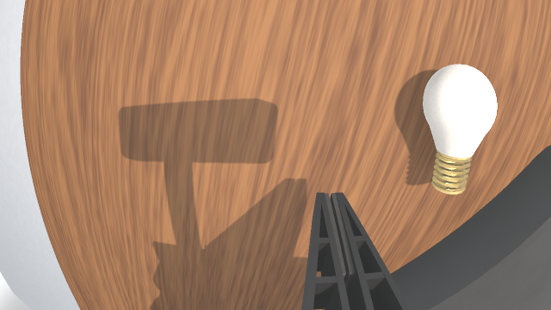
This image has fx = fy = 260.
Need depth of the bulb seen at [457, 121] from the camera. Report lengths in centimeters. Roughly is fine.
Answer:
8 centimeters
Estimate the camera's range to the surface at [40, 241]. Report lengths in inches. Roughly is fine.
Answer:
62 inches
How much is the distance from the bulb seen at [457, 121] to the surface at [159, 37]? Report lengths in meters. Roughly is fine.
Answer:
0.13 meters
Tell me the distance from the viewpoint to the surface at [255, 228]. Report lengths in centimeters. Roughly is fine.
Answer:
14 centimeters
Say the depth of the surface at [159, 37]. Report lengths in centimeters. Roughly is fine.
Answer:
11 centimeters
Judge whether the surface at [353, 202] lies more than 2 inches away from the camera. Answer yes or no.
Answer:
yes
